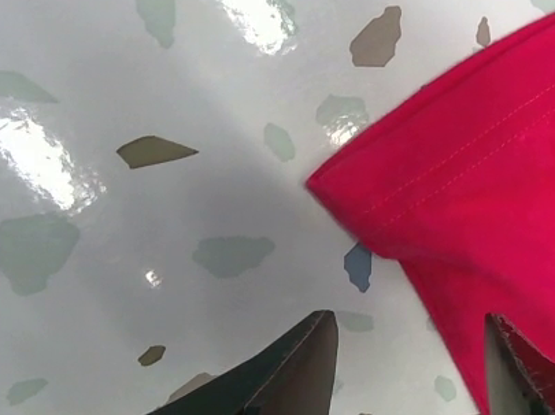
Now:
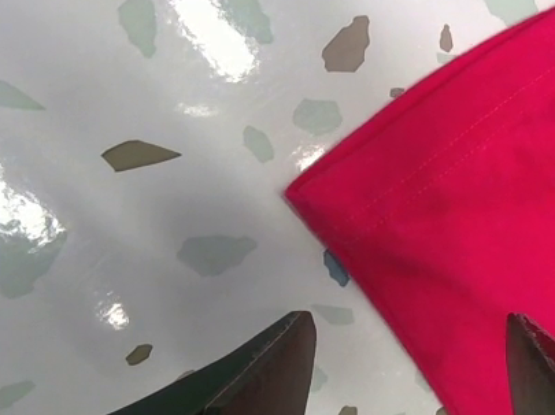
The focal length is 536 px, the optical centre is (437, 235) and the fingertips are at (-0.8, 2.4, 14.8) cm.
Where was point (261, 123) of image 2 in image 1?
[282, 121]
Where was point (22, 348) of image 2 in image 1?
[34, 346]
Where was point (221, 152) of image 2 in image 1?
[240, 150]
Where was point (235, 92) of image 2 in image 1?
[256, 86]
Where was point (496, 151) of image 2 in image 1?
[534, 142]
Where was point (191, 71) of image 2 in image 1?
[210, 64]
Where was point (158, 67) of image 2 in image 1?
[176, 59]
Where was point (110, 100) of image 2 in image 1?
[126, 93]
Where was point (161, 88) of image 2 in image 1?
[178, 81]
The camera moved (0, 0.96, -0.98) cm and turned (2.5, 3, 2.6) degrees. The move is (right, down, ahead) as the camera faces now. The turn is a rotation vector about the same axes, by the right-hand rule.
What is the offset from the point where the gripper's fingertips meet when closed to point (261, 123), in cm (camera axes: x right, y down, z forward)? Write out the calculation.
Match in image 1: (282, 121)
Lens distortion: small
Without the rotation = (282, 121) rotated by (-2.5, -3, -2.6) degrees = (248, 151)
Shift in y = 151 − 123 = 28 px
Pixels from centre = 151 − 235 = -84 px
Depth = (focal length × move down − pixels from centre × move ahead) / shift = (536 × 0.96 − (-84) × (-0.98)) / 28 = (514.56 − 82.32) / 28 = 432.24 / 28 = 15.4 cm
Right of the camera = (x − centre x) × depth / focal length = (261 − 437) × 15.4 / 536 = -5.1 cm
Down from the camera = (y − centre y) × depth / focal length = (123 − 235) × 15.4 / 536 = -3.2 cm
From the fingertips = (right, down, depth) − fingertips = (-5.1, -3.2, 15.4) − (-0.8, 2.4, 14.8) = (-4.3, -5.6, 0.6) cm
Is that point where the fingertips would close? no
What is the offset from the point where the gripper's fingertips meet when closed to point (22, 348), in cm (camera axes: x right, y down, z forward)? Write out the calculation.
Match in image 1: (34, 346)
Lens distortion: small
Without the rotation = (34, 346) rotated by (-2.5, -3, -2.6) degrees = (-10, 396)
Shift in y = 396 − 348 = 48 px
Pixels from centre = 396 − 235 = 161 px
Depth = (focal length × move down − pixels from centre × move ahead) / shift = (536 × 0.96 − 161 × (-0.98)) / 48 = (514.56 − (-157.78)) / 48 = 672.34 / 48 = 14.0 cm
Right of the camera ≈ -11.0 cm
Down from the camera ≈ 3.0 cm
From the fingertips = (right, down, depth) − fingertips = (-11.0, 3.0, 14.0) − (-0.8, 2.4, 14.8) = (-10.2, 0.6, -0.8) cm
Is that point where the fingertips would close? no
